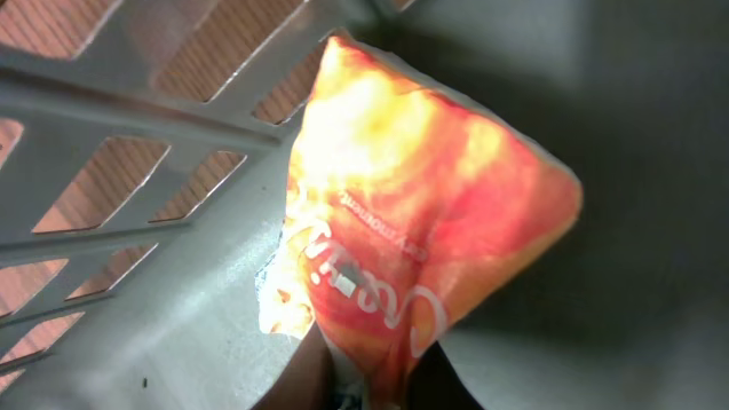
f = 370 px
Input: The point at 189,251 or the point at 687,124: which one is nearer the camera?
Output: point at 687,124
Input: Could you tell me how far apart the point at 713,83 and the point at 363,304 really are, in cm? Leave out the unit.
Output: 9.4
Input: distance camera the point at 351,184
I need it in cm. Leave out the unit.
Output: 7.6
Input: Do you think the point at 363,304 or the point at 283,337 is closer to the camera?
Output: point at 363,304
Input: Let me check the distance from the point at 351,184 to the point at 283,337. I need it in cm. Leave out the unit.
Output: 6.4
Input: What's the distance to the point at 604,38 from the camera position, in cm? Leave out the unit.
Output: 8.8
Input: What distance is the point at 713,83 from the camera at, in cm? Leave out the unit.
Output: 8.4
